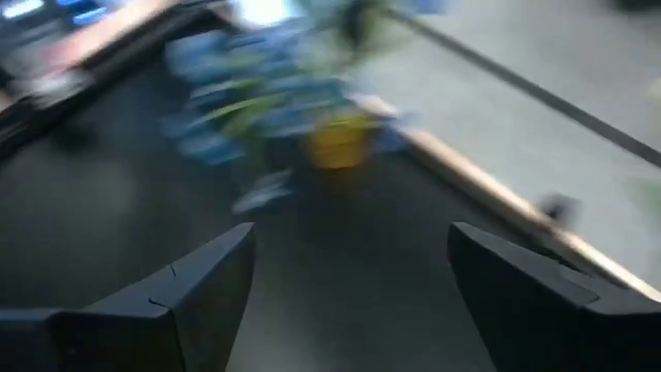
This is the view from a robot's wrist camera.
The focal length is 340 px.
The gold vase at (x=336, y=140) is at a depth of 43.2 centimeters.
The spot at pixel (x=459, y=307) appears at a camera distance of 40.0 centimeters.
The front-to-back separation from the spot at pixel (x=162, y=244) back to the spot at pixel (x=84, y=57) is 16.5 centimeters.
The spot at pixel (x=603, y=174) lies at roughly 134.2 centimeters from the camera.
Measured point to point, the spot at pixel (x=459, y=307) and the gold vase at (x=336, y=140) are 25.3 centimeters apart.
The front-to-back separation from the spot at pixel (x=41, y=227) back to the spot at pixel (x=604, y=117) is 96.5 centimeters.
